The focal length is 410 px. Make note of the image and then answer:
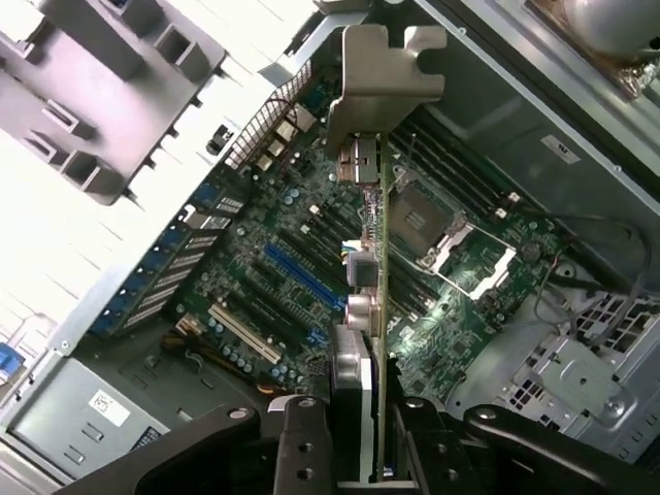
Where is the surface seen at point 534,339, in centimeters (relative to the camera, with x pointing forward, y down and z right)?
(43.3, 9.4, 22.1)

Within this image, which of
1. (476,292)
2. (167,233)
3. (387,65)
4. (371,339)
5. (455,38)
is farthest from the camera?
(476,292)

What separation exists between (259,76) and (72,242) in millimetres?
300

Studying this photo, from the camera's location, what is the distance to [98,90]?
41.2 centimetres

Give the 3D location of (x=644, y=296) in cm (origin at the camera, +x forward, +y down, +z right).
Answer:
(39.7, 4.3, 31.2)

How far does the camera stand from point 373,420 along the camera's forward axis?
4.70 inches

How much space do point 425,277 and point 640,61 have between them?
33.1 centimetres

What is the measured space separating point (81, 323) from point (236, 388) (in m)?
0.171

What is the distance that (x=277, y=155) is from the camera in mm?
393

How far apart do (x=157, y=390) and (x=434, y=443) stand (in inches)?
10.68

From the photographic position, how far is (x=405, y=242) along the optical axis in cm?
41.3

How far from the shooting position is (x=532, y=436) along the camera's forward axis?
0.091 m

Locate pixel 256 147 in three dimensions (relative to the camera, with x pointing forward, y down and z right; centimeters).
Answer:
(37.4, -9.7, -6.7)

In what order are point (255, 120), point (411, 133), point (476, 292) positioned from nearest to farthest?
point (255, 120)
point (476, 292)
point (411, 133)

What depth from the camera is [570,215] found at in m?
0.354

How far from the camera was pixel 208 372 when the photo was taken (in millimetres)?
382

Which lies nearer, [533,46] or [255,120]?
[255,120]

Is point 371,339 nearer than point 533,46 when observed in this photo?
Yes

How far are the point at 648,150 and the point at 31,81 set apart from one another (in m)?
0.649

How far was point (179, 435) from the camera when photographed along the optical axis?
90mm

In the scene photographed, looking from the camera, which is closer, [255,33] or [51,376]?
[51,376]

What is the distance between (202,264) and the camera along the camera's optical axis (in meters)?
0.412

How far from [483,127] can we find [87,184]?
36.9cm
